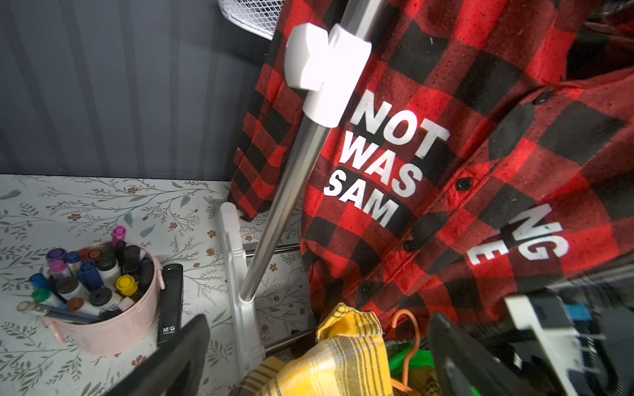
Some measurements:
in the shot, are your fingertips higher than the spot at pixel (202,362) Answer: yes
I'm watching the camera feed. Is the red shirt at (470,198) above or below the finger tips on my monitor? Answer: above
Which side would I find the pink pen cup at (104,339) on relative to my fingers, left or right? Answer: left
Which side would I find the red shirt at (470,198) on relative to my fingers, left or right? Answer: right
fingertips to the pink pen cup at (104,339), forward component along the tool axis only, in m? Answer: 0.095 metres
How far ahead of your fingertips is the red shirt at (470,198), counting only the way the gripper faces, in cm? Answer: 12.7 centimetres
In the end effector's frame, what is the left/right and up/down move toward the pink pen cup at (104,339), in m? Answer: 0.241 metres left, 0.160 metres down
